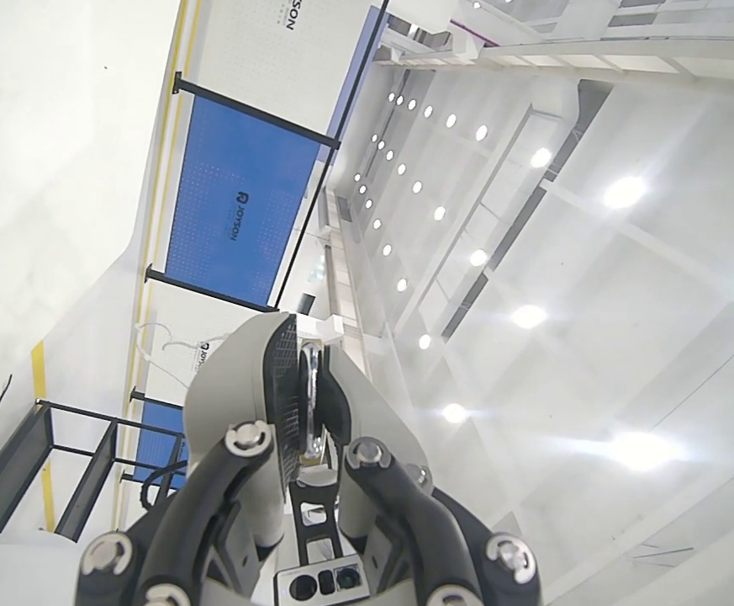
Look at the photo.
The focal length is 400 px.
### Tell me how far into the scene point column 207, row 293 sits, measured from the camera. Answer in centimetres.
376.5 centimetres

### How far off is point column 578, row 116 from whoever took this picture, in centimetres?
908.3 centimetres

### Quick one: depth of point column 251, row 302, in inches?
152.3 inches

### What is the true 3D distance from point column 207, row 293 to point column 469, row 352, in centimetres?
640.2 centimetres

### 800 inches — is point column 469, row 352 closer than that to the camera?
Yes

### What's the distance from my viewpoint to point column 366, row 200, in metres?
13.207 metres

